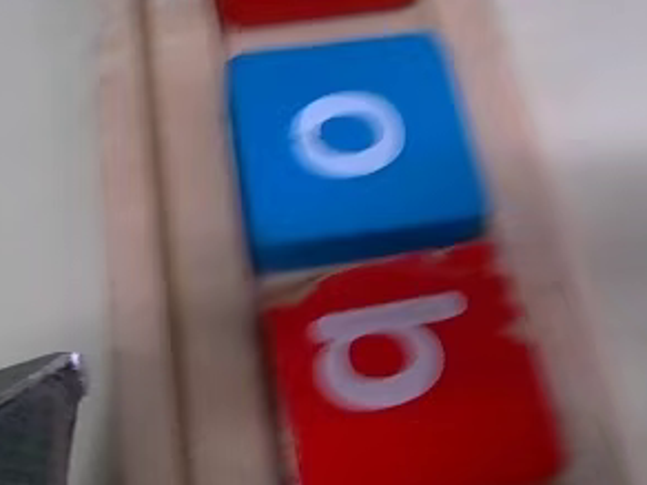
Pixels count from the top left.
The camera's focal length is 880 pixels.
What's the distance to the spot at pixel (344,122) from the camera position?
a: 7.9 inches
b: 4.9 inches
b
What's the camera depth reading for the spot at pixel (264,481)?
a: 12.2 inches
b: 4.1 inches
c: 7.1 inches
b
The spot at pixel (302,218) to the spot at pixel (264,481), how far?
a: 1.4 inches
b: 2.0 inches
a
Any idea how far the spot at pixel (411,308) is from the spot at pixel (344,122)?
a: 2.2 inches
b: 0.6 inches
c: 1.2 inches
c
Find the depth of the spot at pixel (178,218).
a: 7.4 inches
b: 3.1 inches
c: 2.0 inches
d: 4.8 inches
d
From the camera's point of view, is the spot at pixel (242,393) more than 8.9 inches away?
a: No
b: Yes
a
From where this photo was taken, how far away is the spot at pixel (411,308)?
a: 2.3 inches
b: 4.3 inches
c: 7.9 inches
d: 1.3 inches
b
